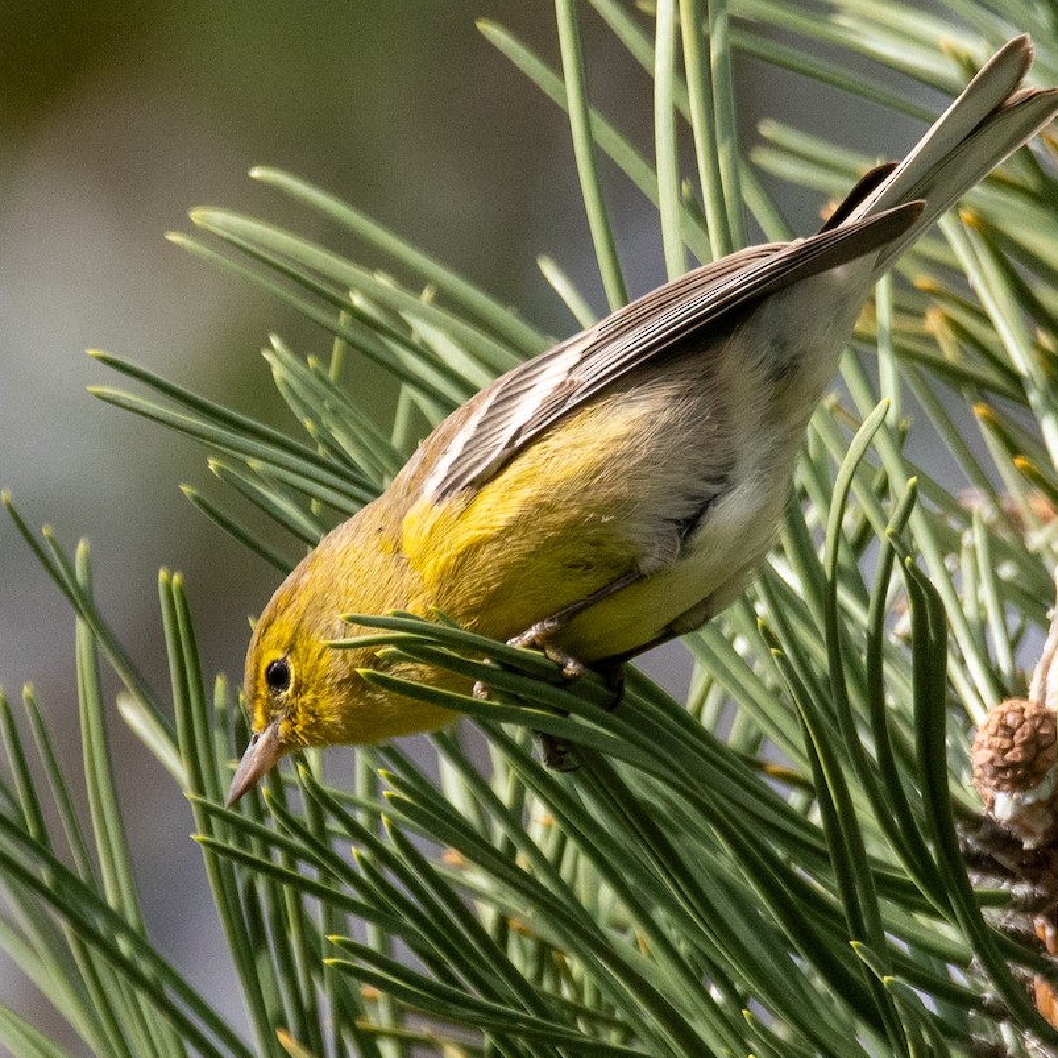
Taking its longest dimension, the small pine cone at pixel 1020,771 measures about 16 mm.
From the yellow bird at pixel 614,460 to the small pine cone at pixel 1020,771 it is 106 mm.
